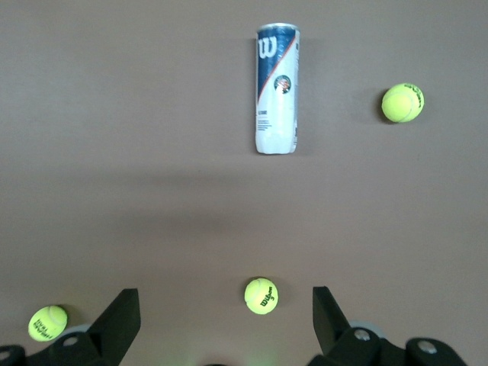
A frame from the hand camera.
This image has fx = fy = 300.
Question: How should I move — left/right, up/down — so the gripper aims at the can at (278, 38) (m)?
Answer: 0.067 m right, 0.257 m up

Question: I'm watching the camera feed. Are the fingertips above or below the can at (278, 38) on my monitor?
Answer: below

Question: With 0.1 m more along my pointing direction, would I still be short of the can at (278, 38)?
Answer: yes

